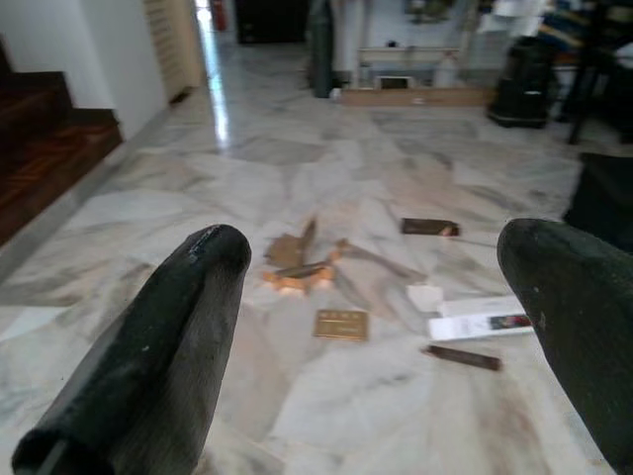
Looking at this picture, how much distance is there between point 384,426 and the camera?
0.857 m

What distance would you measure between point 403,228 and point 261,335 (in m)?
0.645

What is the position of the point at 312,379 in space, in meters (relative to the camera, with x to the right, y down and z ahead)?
(-0.008, 0.338, 0.948)

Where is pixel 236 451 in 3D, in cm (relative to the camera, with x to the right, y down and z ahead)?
(-16.3, 44.4, 82.5)

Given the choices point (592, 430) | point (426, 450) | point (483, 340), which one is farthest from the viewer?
point (483, 340)

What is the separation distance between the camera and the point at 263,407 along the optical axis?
35.35 inches

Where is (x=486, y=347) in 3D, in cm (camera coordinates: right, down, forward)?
(43.1, 27.7, 99.9)

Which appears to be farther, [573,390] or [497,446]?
[497,446]

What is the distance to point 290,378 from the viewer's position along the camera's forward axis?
3.117ft

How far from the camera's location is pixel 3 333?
107.3cm

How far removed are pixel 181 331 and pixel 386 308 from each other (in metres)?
1.095

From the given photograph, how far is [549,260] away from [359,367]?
0.941 meters

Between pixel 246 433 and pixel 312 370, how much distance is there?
0.205 m

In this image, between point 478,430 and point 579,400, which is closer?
point 579,400

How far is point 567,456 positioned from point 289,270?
2.632 ft

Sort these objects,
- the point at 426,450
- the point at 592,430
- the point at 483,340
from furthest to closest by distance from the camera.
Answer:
the point at 483,340
the point at 426,450
the point at 592,430

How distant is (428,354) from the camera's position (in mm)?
990

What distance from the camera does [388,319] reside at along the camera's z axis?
1.087m

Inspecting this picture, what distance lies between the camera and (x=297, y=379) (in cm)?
95.0

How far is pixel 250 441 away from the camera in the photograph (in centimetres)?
84.0

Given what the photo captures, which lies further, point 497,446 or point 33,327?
point 33,327

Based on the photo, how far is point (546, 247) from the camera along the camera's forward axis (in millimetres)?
84

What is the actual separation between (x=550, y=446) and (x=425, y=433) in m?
0.254
